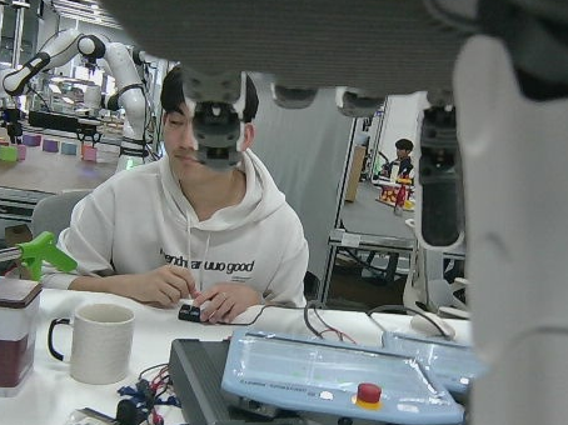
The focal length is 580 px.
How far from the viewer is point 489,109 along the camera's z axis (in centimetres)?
7.5

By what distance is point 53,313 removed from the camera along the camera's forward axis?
1040mm

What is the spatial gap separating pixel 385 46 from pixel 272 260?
1.217 m

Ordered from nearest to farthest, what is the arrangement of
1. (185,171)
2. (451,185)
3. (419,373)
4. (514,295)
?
(514,295) → (451,185) → (419,373) → (185,171)

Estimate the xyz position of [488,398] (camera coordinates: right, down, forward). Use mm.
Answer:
(28, 25, 77)

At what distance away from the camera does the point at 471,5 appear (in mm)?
76

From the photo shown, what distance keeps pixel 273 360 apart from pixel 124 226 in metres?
0.624

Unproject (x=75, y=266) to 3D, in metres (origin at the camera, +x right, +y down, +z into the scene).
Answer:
(-0.404, 0.106, 1.138)

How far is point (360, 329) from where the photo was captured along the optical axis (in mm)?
1255

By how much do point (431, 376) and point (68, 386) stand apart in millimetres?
496

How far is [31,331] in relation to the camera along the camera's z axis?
78.7 cm

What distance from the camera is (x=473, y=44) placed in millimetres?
78

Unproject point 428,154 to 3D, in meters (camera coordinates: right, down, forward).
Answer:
(0.042, -0.017, 0.167)

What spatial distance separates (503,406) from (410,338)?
114.9cm

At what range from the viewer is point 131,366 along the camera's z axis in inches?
34.79

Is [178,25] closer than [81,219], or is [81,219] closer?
[178,25]

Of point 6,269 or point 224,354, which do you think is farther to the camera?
point 6,269

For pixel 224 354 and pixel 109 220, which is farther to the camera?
pixel 109 220

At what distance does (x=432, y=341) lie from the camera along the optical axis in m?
1.173

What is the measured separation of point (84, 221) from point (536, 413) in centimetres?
129.2

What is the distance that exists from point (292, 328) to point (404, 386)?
448mm

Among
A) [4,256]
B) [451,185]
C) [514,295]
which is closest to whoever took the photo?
[514,295]

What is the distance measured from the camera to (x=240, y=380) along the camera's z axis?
2.269 ft
